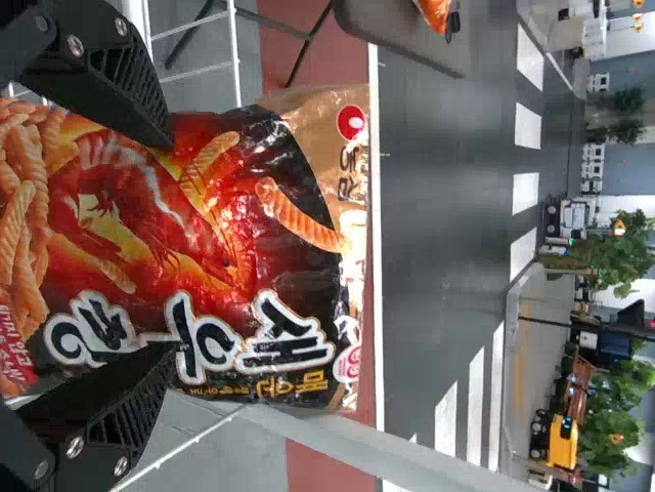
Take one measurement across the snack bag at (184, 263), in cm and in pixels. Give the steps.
Real size ≈ 13.2 cm
Edges: (184, 114), (184, 392)
Size in pixels = 392 − 114 = 278 px
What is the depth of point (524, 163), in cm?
547.6
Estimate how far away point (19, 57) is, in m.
0.092
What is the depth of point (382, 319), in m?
2.645
